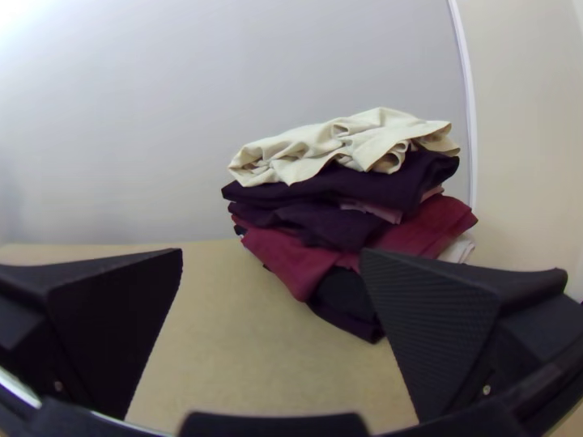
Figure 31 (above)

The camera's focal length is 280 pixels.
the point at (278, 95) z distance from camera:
555 millimetres
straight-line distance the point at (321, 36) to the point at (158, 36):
381 millimetres
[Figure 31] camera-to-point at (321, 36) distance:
517 millimetres
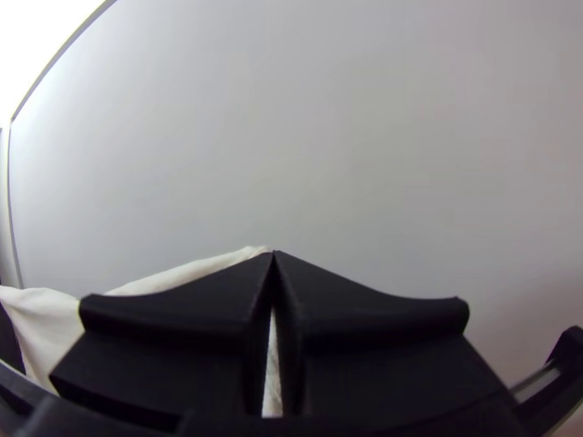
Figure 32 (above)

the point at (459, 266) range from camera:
289 millimetres
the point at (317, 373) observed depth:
38 millimetres
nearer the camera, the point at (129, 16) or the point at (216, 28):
the point at (216, 28)
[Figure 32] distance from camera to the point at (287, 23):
329 millimetres
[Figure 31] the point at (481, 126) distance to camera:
585 millimetres
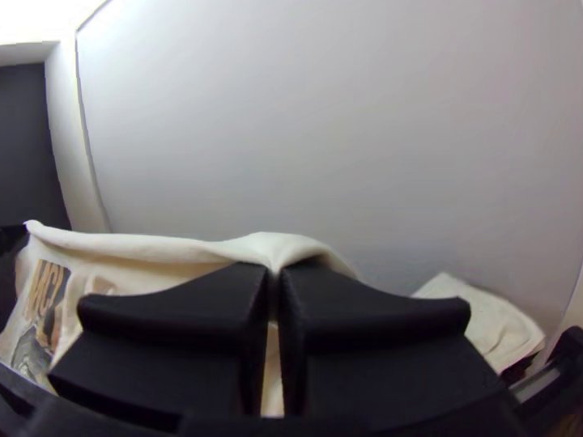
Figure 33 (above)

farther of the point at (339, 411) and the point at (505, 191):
the point at (505, 191)
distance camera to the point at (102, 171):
1033 millimetres
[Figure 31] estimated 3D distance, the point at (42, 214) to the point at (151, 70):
576 millimetres
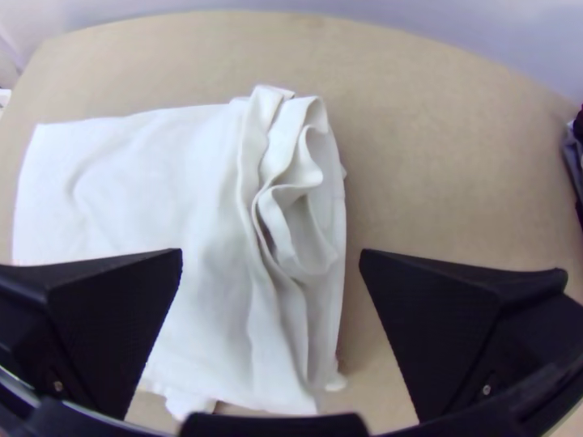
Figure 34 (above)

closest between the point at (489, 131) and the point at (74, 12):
the point at (489, 131)
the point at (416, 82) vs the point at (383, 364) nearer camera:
the point at (383, 364)
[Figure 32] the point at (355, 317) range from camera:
42 millimetres
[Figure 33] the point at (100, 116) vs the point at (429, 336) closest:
the point at (429, 336)
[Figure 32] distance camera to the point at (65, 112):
500 millimetres
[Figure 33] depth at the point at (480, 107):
466 millimetres
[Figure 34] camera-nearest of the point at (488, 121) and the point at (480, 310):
the point at (480, 310)
